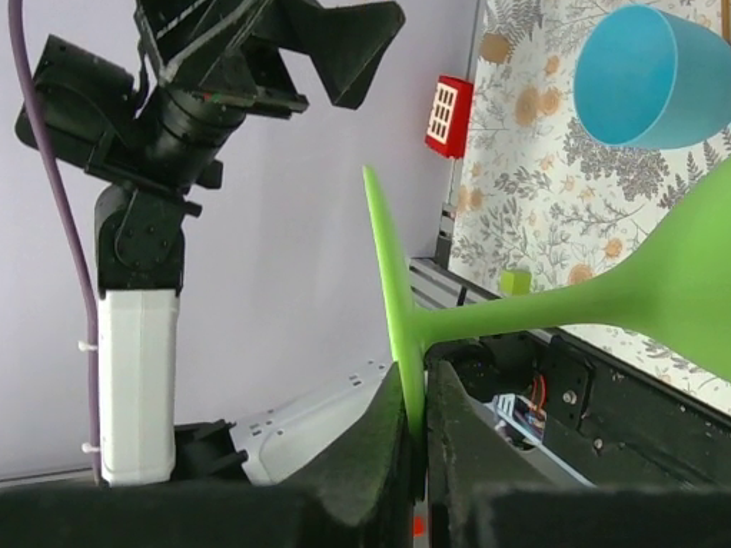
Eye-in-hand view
(1) Give me the range from the camera to pixel <6, 178>.
(A) 340 mm
(B) 729 mm
(C) 498 mm
Solution: B
(2) Which has the lower depth value, pixel <95, 140> or pixel <698, 455>?
(A) pixel <698, 455>
(B) pixel <95, 140>
Solution: B
(3) Depth of pixel <95, 32> minus depth of pixel <614, 252>?
(A) 603 mm
(B) 140 mm
(C) 291 mm
(D) 1251 mm
Solution: B
(4) What's the distance from my viewpoint to pixel <140, 447>?
(A) 63 mm
(B) 126 mm
(C) 252 mm
(D) 506 mm
Solution: D
(5) Estimate how far from the lens pixel <143, 3> is.
(A) 344 mm
(B) 613 mm
Solution: A
(6) How far do you reckon pixel <95, 32> is from pixel <614, 252>?
(A) 605 mm
(B) 1072 mm
Solution: A
(7) How far does pixel <6, 178> sit from pixel <95, 140>?
(A) 1033 mm
(B) 1684 mm
(C) 389 mm
(D) 634 mm
Solution: C
